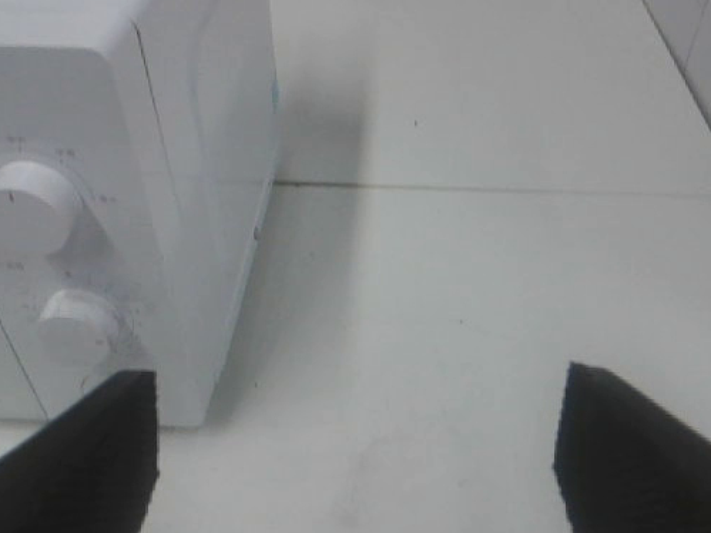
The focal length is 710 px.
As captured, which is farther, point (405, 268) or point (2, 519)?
point (405, 268)

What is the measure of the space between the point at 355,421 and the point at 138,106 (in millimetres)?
234

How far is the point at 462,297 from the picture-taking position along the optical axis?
510mm

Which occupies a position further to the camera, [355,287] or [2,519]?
[355,287]

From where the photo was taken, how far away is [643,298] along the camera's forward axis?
510 mm

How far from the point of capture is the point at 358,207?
582 millimetres

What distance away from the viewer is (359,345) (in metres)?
0.480

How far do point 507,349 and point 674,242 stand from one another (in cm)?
17.8

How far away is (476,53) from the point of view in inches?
30.13

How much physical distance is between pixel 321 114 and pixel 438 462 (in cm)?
37.9

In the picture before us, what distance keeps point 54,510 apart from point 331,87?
668mm

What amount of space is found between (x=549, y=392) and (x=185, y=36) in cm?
30.1

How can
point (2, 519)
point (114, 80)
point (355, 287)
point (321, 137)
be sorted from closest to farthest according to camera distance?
1. point (2, 519)
2. point (114, 80)
3. point (355, 287)
4. point (321, 137)

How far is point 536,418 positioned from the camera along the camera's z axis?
439 mm

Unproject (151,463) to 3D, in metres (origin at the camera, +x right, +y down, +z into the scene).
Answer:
(-0.033, 0.032, 0.118)

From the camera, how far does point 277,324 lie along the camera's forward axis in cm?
49.4

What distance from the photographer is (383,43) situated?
0.783m

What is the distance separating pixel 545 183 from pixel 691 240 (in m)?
0.121

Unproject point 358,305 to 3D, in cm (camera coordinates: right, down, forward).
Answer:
(0.2, 2.8, 50.5)

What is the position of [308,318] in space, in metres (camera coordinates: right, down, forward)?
(-0.033, 0.036, 0.498)

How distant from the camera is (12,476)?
0.275 ft

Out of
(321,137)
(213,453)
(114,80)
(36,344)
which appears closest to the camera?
(114,80)
